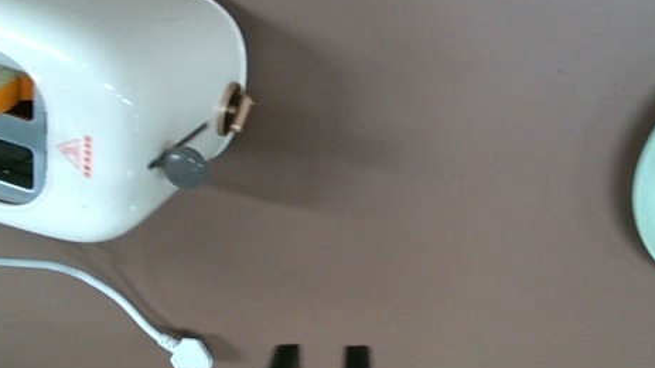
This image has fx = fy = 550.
If the robot turned its wrist camera as little as possible so that the dark grey round knob just slipped out of view, would it turn left or right?
right
Suppose someone pokes the dark grey round knob so it slides left in the picture; does it go toward the centre or away from the centre of the frame?
away from the centre
In a vertically flipped version of this photo, is the white plug on the right or left?
left
